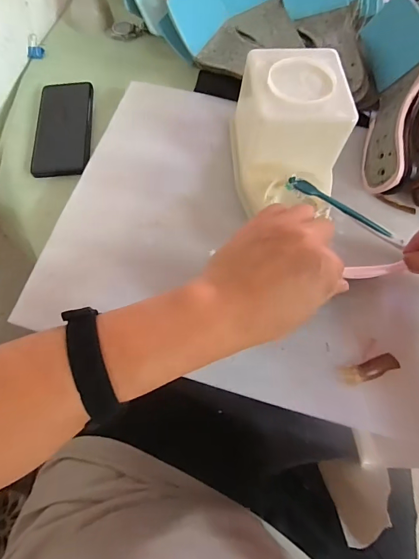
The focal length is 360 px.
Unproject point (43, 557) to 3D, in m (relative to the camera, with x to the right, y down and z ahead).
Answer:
(-0.166, 0.269, 0.373)

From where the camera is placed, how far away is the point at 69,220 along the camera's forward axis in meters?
0.400

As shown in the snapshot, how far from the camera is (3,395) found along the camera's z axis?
8.69 inches

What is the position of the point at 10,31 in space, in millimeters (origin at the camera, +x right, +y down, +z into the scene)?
(-298, -371, 477)

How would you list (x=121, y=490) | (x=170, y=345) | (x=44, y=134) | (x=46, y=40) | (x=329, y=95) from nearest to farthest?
(x=170, y=345) < (x=329, y=95) < (x=121, y=490) < (x=44, y=134) < (x=46, y=40)

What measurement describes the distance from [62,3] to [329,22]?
1.454 ft

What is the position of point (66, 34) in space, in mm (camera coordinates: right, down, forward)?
(-244, -416, 552)

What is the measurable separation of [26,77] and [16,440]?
53.1 centimetres

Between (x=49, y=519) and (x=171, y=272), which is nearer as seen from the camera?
(x=171, y=272)

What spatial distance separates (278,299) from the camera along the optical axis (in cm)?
26.7

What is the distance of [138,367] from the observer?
0.245 m

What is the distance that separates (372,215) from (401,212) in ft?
0.107

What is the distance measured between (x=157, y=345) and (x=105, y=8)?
24.12 inches

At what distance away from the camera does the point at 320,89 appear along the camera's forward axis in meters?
0.353

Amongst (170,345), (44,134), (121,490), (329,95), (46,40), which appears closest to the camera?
(170,345)

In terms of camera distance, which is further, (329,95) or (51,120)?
(51,120)

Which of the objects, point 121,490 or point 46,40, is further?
point 46,40

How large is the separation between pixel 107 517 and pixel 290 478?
0.224m

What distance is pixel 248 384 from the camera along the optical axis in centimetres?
35.7

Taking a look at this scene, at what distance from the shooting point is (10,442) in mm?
231

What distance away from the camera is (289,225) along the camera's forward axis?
0.283m

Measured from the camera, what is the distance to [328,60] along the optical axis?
37.2cm

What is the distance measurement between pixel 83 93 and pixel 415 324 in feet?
1.685
